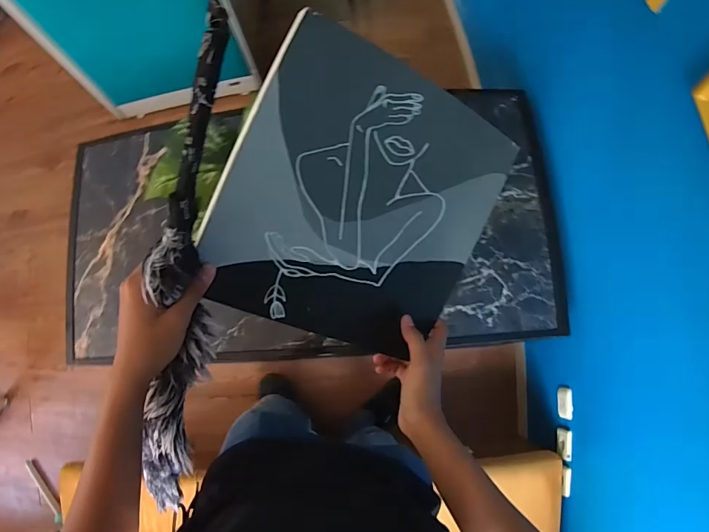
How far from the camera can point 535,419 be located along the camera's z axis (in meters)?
1.292

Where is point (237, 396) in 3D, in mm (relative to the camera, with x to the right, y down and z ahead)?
(-391, 439, 1466)

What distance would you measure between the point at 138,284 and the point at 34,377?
167.5cm

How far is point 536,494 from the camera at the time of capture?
36.91 inches

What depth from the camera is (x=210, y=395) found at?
1.449 metres

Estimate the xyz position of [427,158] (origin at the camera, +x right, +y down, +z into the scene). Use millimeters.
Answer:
(80, -116, 482)

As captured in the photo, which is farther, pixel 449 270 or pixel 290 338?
pixel 290 338

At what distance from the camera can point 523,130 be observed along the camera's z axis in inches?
42.54

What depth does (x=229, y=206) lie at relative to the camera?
410 mm

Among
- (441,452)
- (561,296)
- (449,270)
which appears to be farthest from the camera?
(561,296)

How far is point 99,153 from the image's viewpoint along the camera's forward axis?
3.707 ft

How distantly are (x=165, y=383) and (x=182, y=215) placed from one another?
0.172 metres

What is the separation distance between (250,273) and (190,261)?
0.073 metres

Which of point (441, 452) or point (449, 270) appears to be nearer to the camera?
point (441, 452)

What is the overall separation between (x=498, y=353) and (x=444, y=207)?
1079 millimetres

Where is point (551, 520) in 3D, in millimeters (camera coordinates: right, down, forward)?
(529, 628, 960)

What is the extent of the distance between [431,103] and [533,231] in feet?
2.185

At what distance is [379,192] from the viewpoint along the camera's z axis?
0.471m

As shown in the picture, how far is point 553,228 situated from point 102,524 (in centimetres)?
104.5

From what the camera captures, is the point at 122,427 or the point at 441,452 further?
the point at 441,452

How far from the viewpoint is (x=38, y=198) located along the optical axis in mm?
1690

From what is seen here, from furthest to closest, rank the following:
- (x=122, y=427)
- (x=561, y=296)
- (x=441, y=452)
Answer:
(x=561, y=296)
(x=441, y=452)
(x=122, y=427)

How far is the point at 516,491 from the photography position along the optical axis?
3.021 ft
